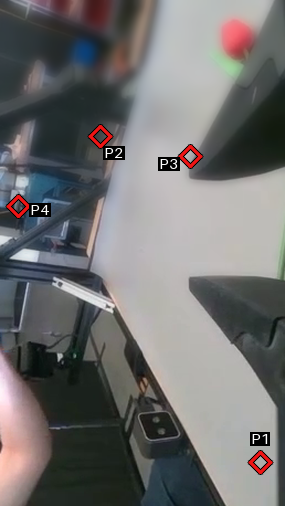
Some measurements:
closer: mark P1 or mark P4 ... Mark P1
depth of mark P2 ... 303 cm
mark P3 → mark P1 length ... 37 cm
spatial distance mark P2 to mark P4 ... 92 cm
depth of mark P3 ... 49 cm
